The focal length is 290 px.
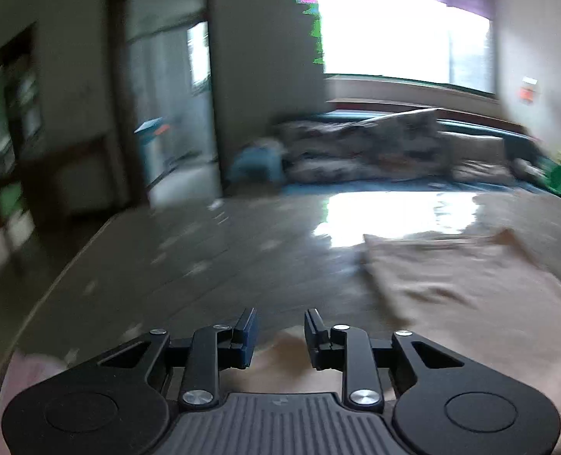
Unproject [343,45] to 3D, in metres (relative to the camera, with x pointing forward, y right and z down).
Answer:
(2.272, 0.586, -1.732)

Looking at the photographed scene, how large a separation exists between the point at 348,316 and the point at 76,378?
255mm

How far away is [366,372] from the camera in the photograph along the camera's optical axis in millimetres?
70

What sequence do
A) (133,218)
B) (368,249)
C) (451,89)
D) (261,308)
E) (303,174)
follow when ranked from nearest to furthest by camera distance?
(261,308) < (368,249) < (133,218) < (303,174) < (451,89)

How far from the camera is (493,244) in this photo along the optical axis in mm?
358

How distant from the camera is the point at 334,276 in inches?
13.13

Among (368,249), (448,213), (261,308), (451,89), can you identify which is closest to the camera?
(261,308)

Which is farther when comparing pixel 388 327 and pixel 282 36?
pixel 282 36

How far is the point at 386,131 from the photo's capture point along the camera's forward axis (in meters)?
1.686

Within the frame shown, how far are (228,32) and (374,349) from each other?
211.0 cm

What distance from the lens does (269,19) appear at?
1.590 m

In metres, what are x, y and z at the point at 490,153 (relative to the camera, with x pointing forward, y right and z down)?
(1.672, 1.562, -0.582)

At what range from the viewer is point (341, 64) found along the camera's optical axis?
7.745 ft

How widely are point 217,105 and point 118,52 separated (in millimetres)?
968

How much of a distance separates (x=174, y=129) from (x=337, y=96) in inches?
106.33

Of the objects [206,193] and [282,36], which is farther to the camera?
[206,193]

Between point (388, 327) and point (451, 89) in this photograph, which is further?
point (451, 89)

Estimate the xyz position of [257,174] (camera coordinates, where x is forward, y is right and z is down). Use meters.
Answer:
(1.236, -0.099, -0.233)

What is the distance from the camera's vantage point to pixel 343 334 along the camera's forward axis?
10.2 cm

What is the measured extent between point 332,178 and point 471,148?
3.705ft

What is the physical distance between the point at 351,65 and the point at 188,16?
2.545 m

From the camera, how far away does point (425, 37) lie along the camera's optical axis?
2146 mm

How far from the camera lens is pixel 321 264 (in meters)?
0.357
